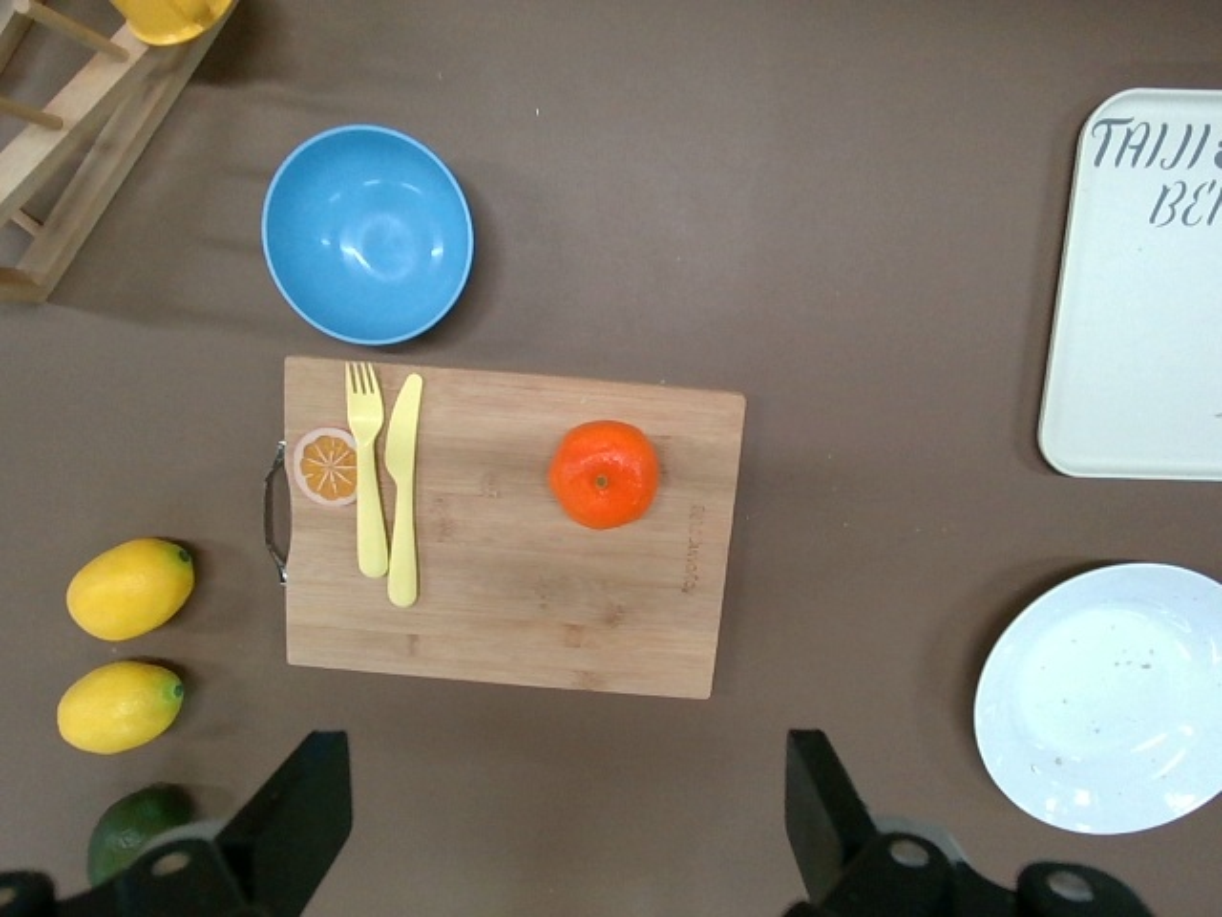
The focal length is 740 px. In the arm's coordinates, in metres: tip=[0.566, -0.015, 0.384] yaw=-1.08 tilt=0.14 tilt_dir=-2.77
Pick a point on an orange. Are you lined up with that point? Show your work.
Orange: at (604, 463)
Going straight down, the gripper lands at: (609, 449)
Gap right in the image ~ -0.004 m
Gap up in the image ~ -0.009 m
Image right, in the arm's axes = (cos(yaw), sin(yaw)) = (cos(-1.08), sin(-1.08)) = (0.471, -0.882)
Image up, in the arm's axes = (-sin(yaw), cos(yaw)) = (0.882, 0.471)
Move = gap right * image right + gap up * image up = -0.004 * (0.471, -0.882) + (-0.009) * (0.882, 0.471) = (-0.010, -0.001) m
New position = tip + move = (0.566, -0.015) + (-0.010, -0.001) = (0.556, -0.016) m
Length of the move = sqrt((-0.010)**2 + (-0.001)**2) = 0.010 m
Lined up (within 0.02 m)? 0.010 < 0.02, so yes
